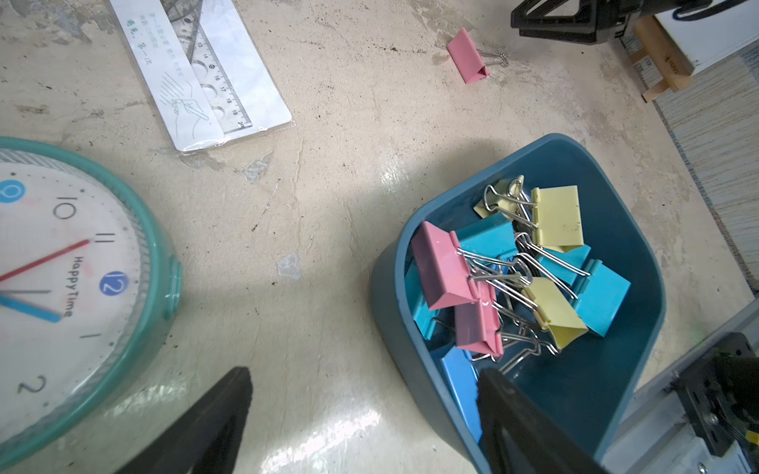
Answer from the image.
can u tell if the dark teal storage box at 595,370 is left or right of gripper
Right.
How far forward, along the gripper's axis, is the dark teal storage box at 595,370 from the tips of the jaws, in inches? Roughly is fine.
Around 3 in.
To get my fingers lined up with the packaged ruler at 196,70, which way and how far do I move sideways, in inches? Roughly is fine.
5 in left.
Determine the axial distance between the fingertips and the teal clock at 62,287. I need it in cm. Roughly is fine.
Around 2 cm.
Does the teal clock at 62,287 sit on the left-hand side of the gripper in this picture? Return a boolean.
True
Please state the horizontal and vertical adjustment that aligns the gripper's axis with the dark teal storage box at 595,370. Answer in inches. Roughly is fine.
6 in right and 3 in down.
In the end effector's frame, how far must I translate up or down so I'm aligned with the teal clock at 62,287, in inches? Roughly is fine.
1 in up.
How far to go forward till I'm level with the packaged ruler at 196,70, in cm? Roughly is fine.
Around 14 cm.
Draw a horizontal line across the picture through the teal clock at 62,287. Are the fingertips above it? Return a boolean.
False.
